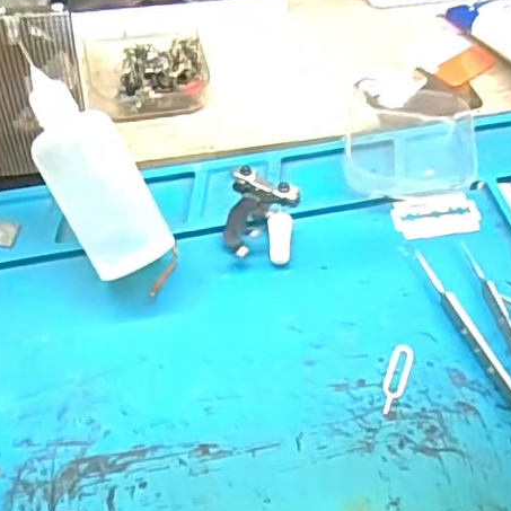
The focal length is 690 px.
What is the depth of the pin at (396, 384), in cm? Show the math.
Edges: (406, 345), (384, 415)
Physical size ≈ 3.1 cm
Size in pixels = √((406 - 384)² + (415 - 345)²) = 73 px
Distance from the camera = focal length × physical size / size in pixels = 690 × 3.1 / 73 = 29.3 cm
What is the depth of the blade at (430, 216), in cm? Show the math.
Edges: (392, 221), (479, 211)
Physical size ≈ 4.2 cm
Size in pixels = √((479 - 392)² + (221 - 211)²) = 88 px
Distance from the camera = focal length × physical size / size in pixels = 690 × 4.2 / 88 = 32.9 cm
